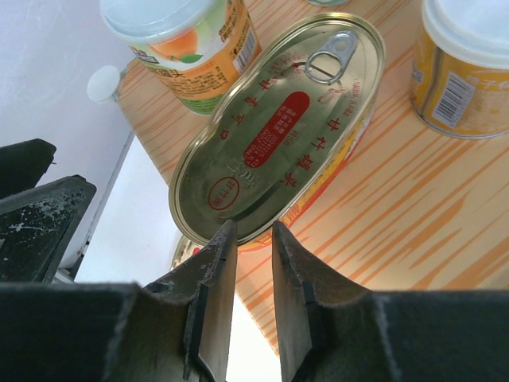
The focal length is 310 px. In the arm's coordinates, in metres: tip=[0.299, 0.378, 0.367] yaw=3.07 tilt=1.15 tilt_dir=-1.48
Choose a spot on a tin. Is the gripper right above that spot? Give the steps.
Tin: pixel (283, 130)
Spot straight below the gripper: (255, 226)
Gap right in the picture ≈ 0.013 m
Gap up in the picture ≈ 0.051 m
Picture right, in the arm's axes = (cos(yaw), sin(yaw)) = (cos(3.07), sin(3.07)) = (-0.997, 0.072)
Picture up, in the arm's axes = (-sin(yaw), cos(yaw)) = (-0.072, -0.997)
Move = gap right · picture right + gap up · picture up = 0.013 · (-0.997, 0.072) + 0.051 · (-0.072, -0.997) = (-0.017, -0.050) m
New position = tip + move = (0.299, 0.378) + (-0.017, -0.050) = (0.282, 0.328) m
Length of the move = √((-0.017)² + (-0.050)²) = 0.053 m
Lined up (within 0.02 m)? 0.053 ≥ 0.02, so no
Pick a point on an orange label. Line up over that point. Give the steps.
Orange label: pixel (199, 64)
Spot straight below the gripper: (255, 226)
Gap right in the picture ≈ -0.032 m
Gap up in the picture ≈ 0.095 m
Picture right, in the arm's axes = (cos(yaw), sin(yaw)) = (cos(3.07), sin(3.07)) = (-0.997, 0.072)
Picture up, in the arm's axes = (-sin(yaw), cos(yaw)) = (-0.072, -0.997)
Move = gap right · picture right + gap up · picture up = -0.032 · (-0.997, 0.072) + 0.095 · (-0.072, -0.997) = (0.025, -0.097) m
New position = tip + move = (0.299, 0.378) + (0.025, -0.097) = (0.324, 0.281) m
Length of the move = √(0.025² + (-0.097)²) = 0.100 m
Lined up already (within 0.02 m)? 0.100 ≥ 0.02, so no
